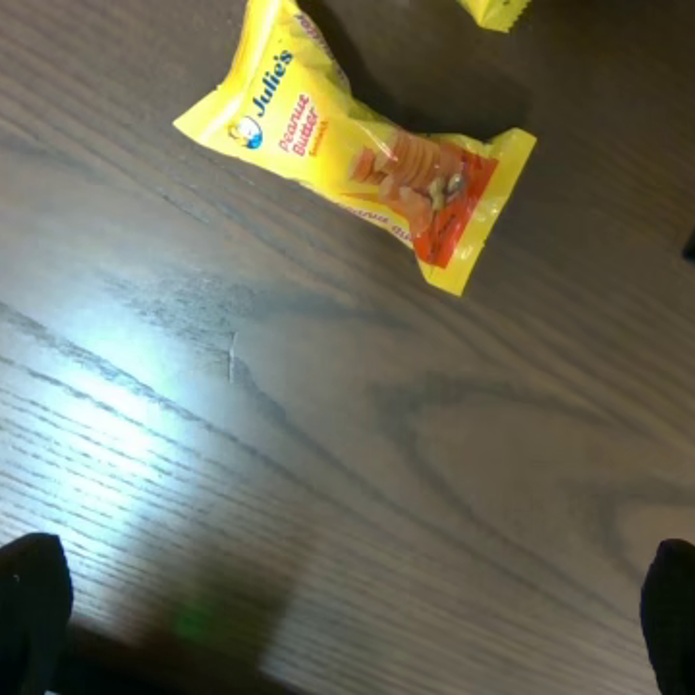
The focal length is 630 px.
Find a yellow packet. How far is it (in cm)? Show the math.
Pixel: (280, 116)
Edges: (230, 68), (496, 218)
Apparent size = √((496 - 230)² + (218 - 68)²) = 305 px
Actual size ≈ 10.9 cm
Depth = focal length · actual size / apparent size = 630 · 10.9 / 305 = 22.5 cm
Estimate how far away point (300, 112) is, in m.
0.21
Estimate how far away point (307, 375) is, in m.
0.27
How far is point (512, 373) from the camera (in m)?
0.28
